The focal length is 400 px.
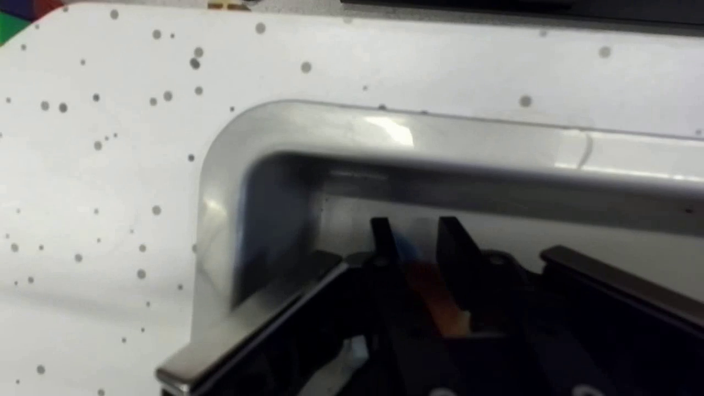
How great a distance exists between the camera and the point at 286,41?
116 mm

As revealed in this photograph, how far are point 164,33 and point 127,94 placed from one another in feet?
0.072

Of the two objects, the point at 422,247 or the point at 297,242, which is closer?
the point at 422,247

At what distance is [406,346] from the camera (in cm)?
8.3

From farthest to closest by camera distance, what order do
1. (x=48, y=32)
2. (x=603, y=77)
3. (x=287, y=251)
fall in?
(x=287, y=251), (x=48, y=32), (x=603, y=77)

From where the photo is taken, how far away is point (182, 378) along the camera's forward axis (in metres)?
0.079

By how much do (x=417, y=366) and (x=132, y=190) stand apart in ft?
0.338

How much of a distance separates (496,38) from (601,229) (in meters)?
0.117

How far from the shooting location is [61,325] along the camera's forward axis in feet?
0.453

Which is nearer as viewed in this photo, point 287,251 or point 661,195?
point 661,195

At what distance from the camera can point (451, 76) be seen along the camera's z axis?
111mm

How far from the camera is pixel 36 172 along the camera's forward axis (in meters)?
0.133

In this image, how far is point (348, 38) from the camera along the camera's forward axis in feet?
0.373

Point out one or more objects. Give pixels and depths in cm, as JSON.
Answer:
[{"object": "grey sink", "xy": [330, 123], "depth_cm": 11.6}]

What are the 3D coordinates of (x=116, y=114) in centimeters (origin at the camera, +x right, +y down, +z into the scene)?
(-7.3, -2.6, 12.6)

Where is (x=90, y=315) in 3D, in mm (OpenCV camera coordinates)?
(-88, 39, 136)

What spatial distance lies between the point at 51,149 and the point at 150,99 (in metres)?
0.039

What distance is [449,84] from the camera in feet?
0.366
